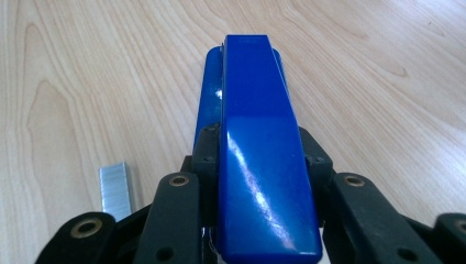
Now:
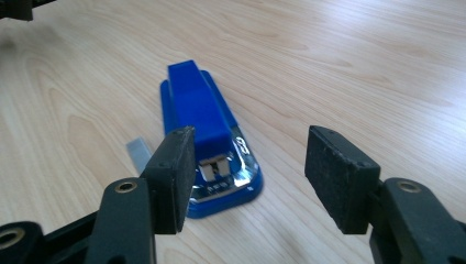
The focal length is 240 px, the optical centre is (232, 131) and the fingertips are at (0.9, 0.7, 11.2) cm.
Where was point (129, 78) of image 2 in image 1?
[139, 42]
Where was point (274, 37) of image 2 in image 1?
[361, 40]
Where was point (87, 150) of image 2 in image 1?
[47, 150]
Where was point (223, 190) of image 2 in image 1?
out of view
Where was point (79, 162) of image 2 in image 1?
[30, 168]
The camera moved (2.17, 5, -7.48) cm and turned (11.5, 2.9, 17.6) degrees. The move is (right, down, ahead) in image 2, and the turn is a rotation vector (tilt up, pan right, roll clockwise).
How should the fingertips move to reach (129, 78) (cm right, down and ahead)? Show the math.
In image 1: (139, 42)
Lens distortion: small
With the camera's turn undone = (139, 42) rotated by (-11.5, -2.9, -17.6) degrees = (114, 124)
Parallax in y = 124 - 78 = 46 px
Pixels from centre = 124 - 131 = -7 px
Depth = (focal length · move down - pixels from centre · move ahead) / parallax = (240 · 5 - (-7) · (-7.48)) / 46 = (1200 - 52.36) / 46 = 1147.64 / 46 = 24.9 cm
Right of the camera = (x - centre x) · depth / focal length = (129 - 232) · 24.9 / 240 = -10.7 cm
Down from the camera = (y - centre y) · depth / focal length = (78 - 131) · 24.9 / 240 = -5.5 cm
Offset = (right, down, depth) - fingertips = (-10.7, -5.5, 24.9) - (0.9, 0.7, 11.2) = (-11.6, -6.2, 13.7) cm
Between the fingers? no
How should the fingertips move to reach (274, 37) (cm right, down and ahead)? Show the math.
In image 1: (361, 40)
Lens distortion: small
With the camera's turn undone = (361, 40) rotated by (-11.5, -2.9, -17.6) degrees = (315, 63)
Parallax in x = 315 - 274 = 41 px
Pixels from centre = 315 - 232 = 83 px
Depth = (focal length · move right - pixels from centre · move ahead) / parallax = (240 · 2.17 - 83 · (-7.48)) / 41 = (520.8 - (-620.84)) / 41 = 1141.64 / 41 = 27.8 cm
Right of the camera = (x - centre x) · depth / focal length = (274 - 232) · 27.8 / 240 = 4.9 cm
Down from the camera = (y - centre y) · depth / focal length = (37 - 131) · 27.8 / 240 = -10.9 cm
Offset = (right, down, depth) - fingertips = (4.9, -10.9, 27.8) - (0.9, 0.7, 11.2) = (4.0, -11.6, 16.6) cm
Between the fingers? no
